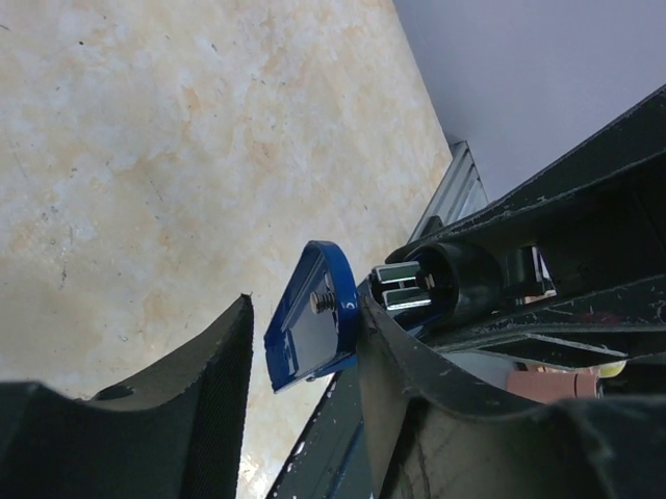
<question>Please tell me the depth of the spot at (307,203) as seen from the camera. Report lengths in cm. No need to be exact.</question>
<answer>Somewhere near 44 cm.</answer>
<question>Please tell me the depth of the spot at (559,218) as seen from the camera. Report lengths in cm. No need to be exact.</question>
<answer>Somewhere near 16 cm.</answer>
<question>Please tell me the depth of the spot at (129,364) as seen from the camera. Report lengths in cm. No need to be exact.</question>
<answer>Somewhere near 28 cm.</answer>
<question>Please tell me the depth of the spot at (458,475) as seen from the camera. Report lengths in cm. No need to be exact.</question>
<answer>Somewhere near 6 cm.</answer>
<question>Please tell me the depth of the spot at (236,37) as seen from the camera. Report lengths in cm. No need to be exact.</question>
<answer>Somewhere near 39 cm.</answer>
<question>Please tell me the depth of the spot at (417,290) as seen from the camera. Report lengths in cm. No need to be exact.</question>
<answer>Somewhere near 15 cm.</answer>
